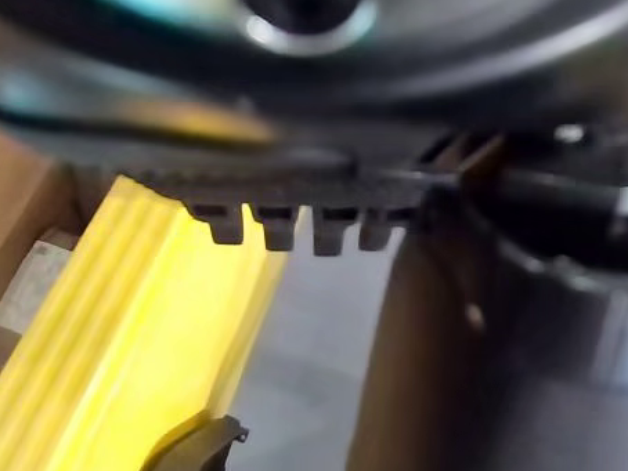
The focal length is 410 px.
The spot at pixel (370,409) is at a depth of 7.4 cm.
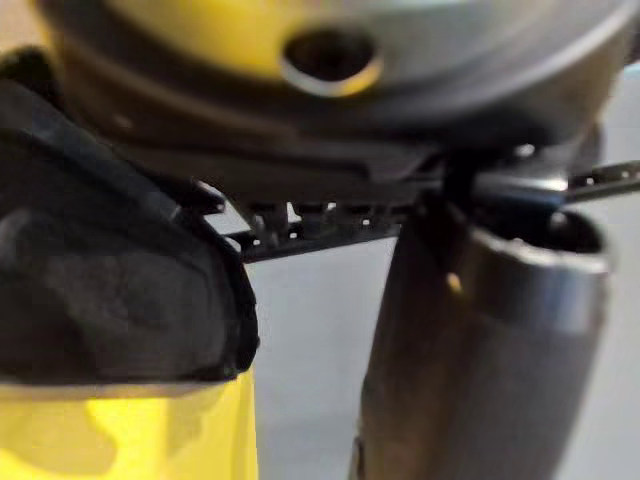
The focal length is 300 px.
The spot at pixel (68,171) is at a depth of 13.8 cm.
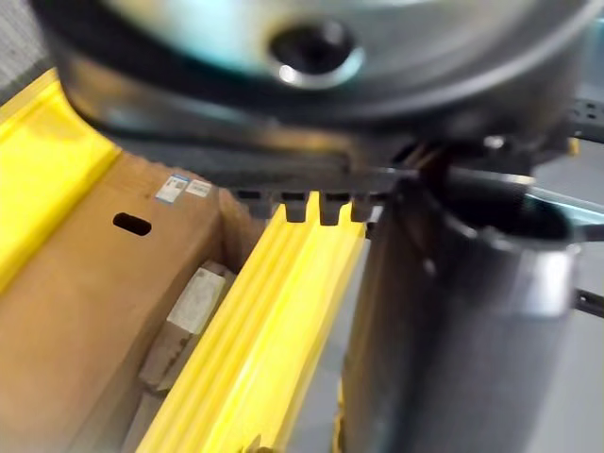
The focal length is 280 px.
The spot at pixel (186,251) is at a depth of 46.5 cm.
